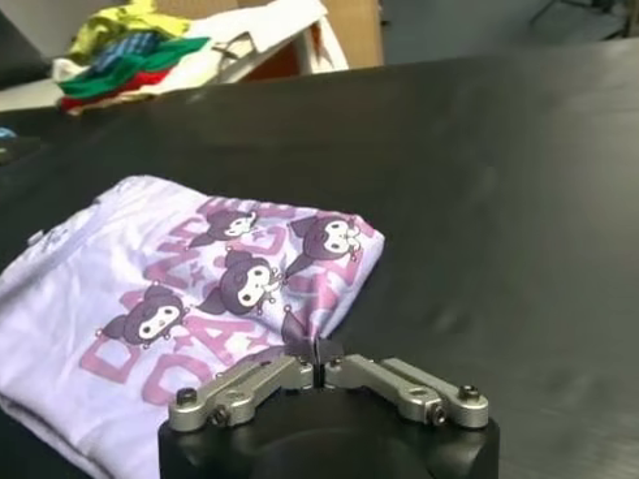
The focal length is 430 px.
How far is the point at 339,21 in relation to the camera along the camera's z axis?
8.018 ft

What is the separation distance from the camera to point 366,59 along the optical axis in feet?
8.702

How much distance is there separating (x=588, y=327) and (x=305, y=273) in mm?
142

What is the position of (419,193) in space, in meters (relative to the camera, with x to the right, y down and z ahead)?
(0.074, -0.034, 0.324)

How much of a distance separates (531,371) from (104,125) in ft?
2.360

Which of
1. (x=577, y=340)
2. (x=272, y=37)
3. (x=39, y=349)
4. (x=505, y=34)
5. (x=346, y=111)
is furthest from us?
(x=505, y=34)

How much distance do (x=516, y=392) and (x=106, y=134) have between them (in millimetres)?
667

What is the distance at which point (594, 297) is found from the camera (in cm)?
21.9

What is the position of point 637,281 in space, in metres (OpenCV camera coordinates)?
(0.157, 0.021, 0.220)

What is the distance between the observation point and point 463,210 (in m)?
0.296

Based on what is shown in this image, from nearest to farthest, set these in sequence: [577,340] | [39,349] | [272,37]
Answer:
[577,340] → [39,349] → [272,37]

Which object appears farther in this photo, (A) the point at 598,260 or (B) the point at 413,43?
(B) the point at 413,43

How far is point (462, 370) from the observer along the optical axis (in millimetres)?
205

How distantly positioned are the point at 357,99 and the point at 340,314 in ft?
1.058

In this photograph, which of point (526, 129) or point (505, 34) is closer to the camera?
point (526, 129)

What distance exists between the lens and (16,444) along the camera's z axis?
0.233m

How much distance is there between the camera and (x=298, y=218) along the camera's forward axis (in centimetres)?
28.6

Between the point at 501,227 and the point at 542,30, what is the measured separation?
10.112ft

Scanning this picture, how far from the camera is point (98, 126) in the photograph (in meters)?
0.706

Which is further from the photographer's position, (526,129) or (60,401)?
(526,129)

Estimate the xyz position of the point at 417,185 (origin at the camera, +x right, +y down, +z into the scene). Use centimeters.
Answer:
(7.4, -4.1, 33.3)

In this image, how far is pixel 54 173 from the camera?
578mm

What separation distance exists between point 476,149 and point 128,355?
29.5cm
